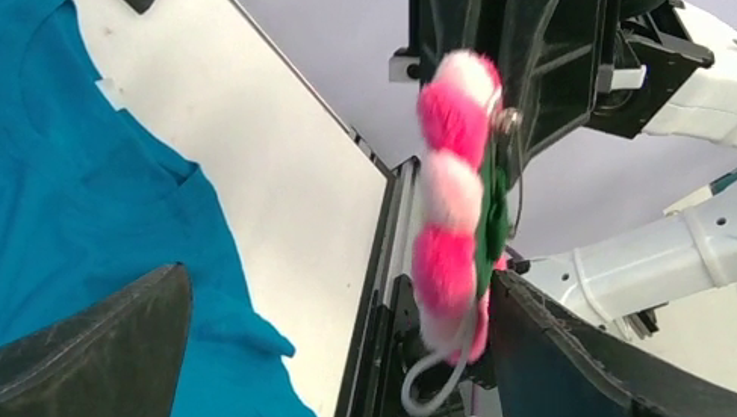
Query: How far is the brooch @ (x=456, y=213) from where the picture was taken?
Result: The camera is 5.0 in from the brooch @ (x=456, y=213).
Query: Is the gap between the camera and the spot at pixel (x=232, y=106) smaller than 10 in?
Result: nope
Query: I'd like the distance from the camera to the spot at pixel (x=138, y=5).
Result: The depth is 21.2 in.
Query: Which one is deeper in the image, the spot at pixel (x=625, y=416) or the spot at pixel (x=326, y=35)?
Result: The spot at pixel (x=326, y=35) sits farther back.
